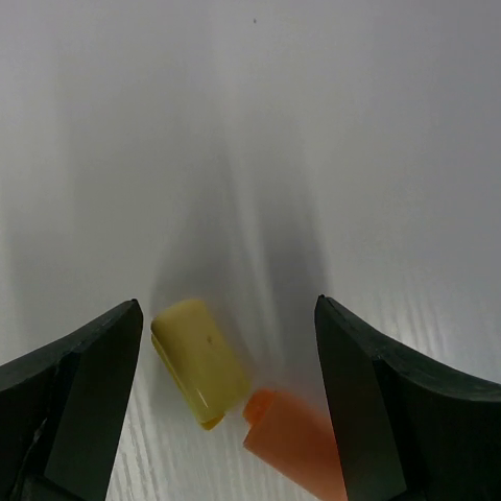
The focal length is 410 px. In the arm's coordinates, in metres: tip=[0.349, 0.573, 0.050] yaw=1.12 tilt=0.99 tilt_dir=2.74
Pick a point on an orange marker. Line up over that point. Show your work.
Orange marker: pixel (292, 438)
Going straight down, the gripper lands at: (230, 306)
Error right in the picture ≈ 0.022 m
Error up in the picture ≈ -0.045 m
Picture right, in the arm's axes = (cos(yaw), sin(yaw)) = (cos(1.12), sin(1.12)) = (0.436, 0.900)
Picture up, in the arm's axes = (-sin(yaw), cos(yaw)) = (-0.900, 0.436)
Move = error right × picture right + error up × picture up = 0.022 × (0.436, 0.900) + (-0.045) × (-0.900, 0.436) = (0.050, 0.000) m
New position = tip + move = (0.349, 0.573) + (0.050, 0.000) = (0.399, 0.573) m
Length of the move = √(0.050² + 0.000²) = 0.050 m
Lined up before the move (within 0.02 m)? 0.050 ≥ 0.02, so no
